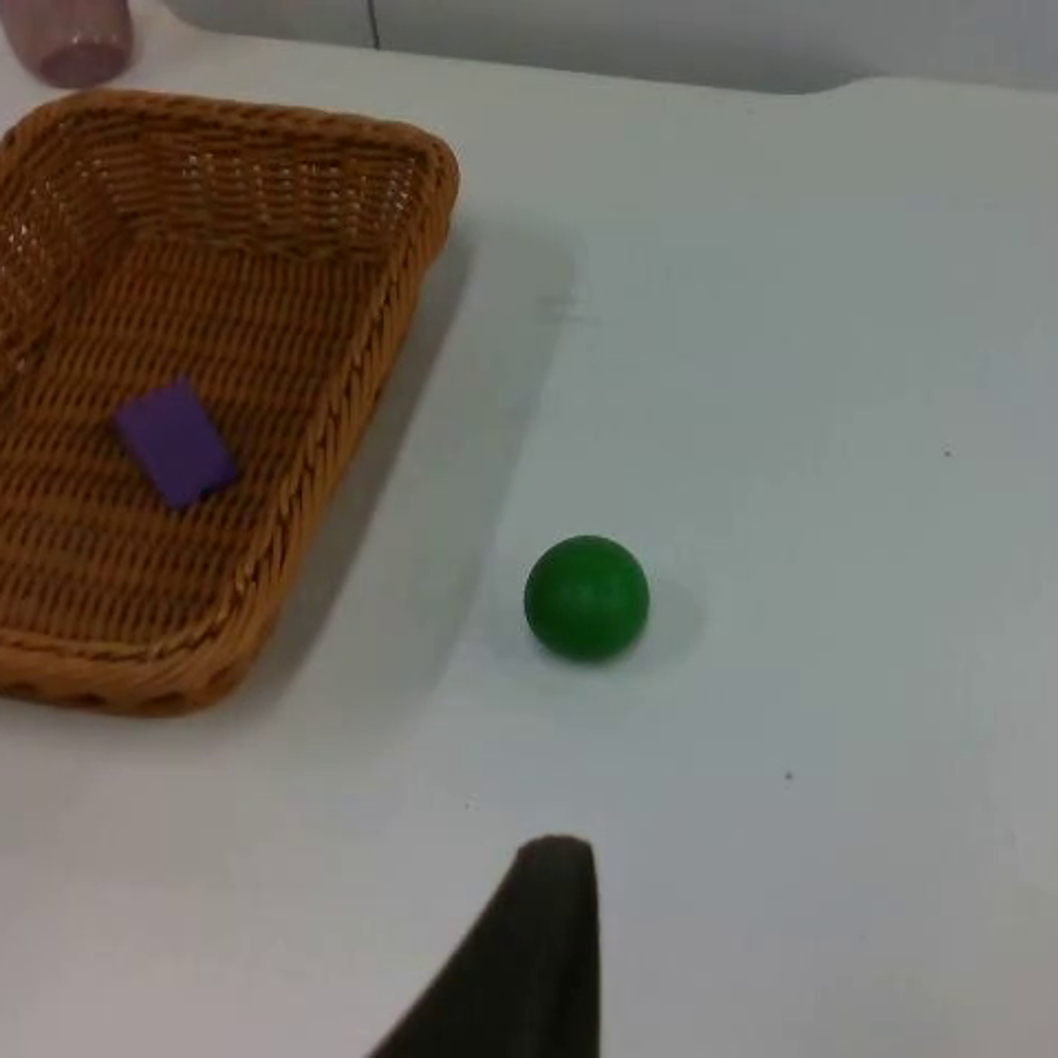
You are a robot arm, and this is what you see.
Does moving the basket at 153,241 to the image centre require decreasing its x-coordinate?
no
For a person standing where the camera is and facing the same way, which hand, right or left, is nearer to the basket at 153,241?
left
